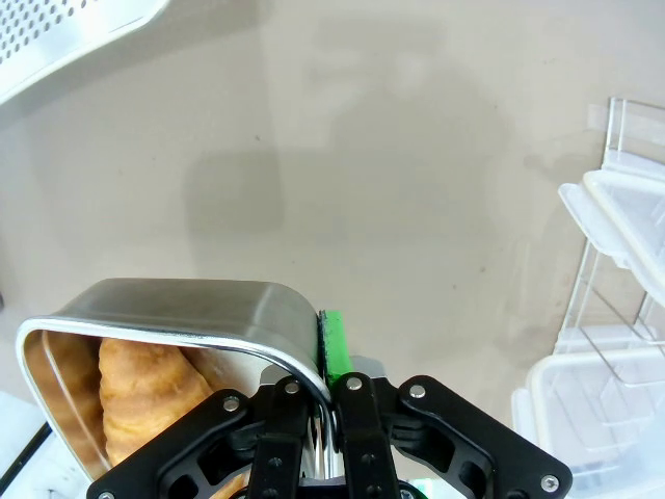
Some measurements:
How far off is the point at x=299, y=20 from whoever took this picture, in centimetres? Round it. Maybe 22 cm.
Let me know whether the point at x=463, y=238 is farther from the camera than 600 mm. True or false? False.
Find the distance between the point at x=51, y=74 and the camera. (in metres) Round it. I'd say 0.25 m.
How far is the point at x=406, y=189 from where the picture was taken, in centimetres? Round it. It's about 26 cm away.
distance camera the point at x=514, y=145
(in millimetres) I'd estimate 238 mm.
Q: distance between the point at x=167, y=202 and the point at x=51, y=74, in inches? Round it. That's roughly 7 in.
